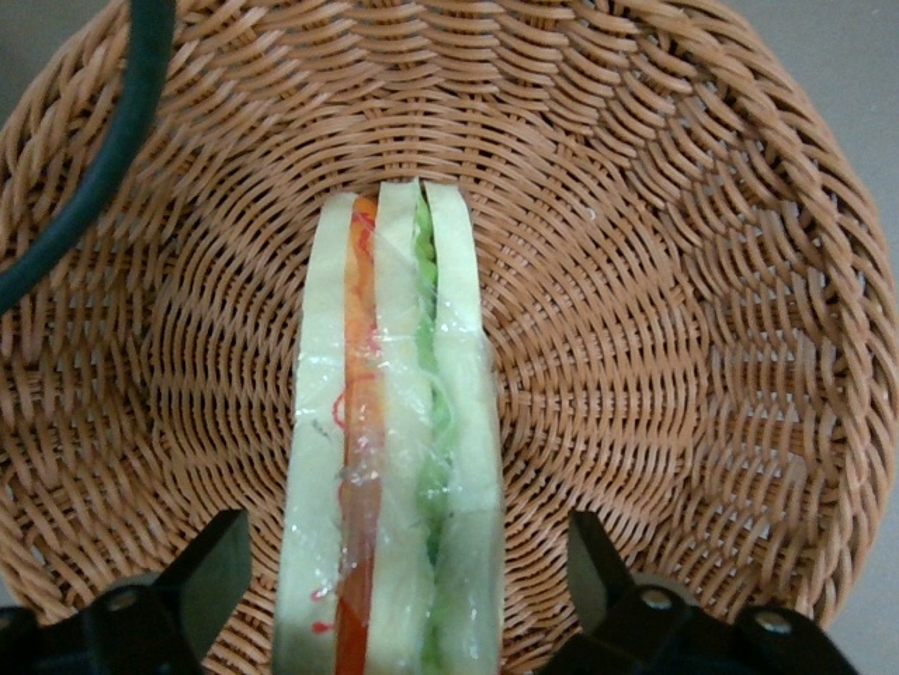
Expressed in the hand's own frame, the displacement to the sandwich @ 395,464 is 0.0 inches to the left, 1.3 inches up and 1.4 inches back.
